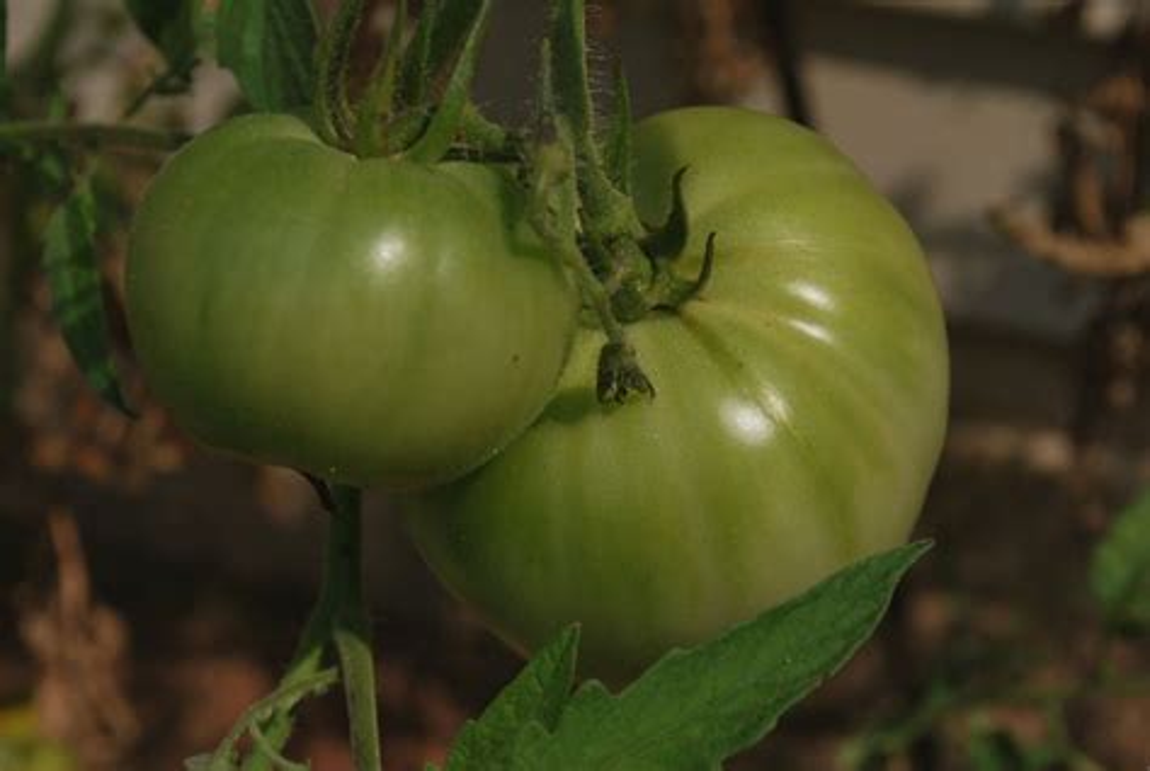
sensor-to-green tomato at pixel (724, 415) distance:
16 inches
max dimension of the green tomato at pixel (724, 415):
3 inches
